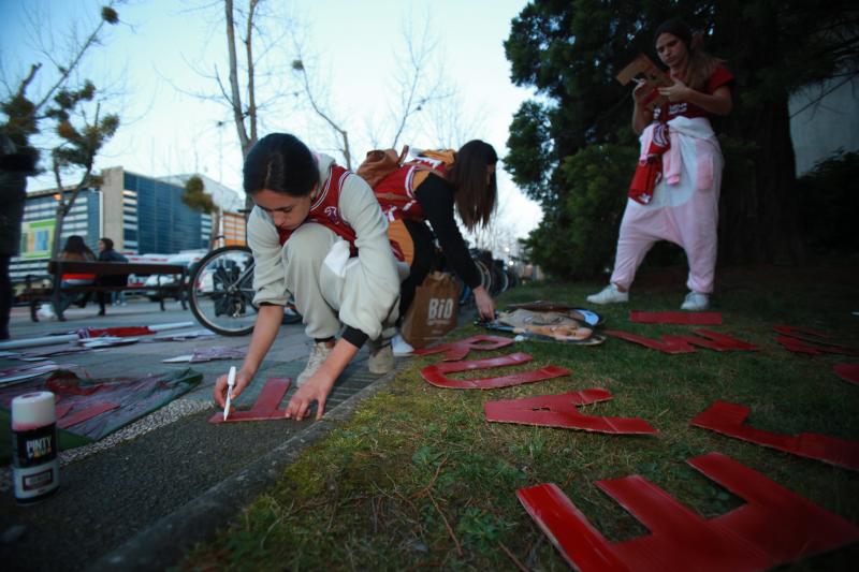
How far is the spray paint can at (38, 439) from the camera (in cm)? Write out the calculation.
Edges: (32, 392), (35, 499)
True size ~ 23.6 cm
Size in the image = sqrt((35 - 32)**2 + (499 - 392)**2) = 107 px
Focal length ~ 390 px
Distance from the camera = focal length * true size / size in the image = 390 * 23.6 / 107 = 86.0 cm
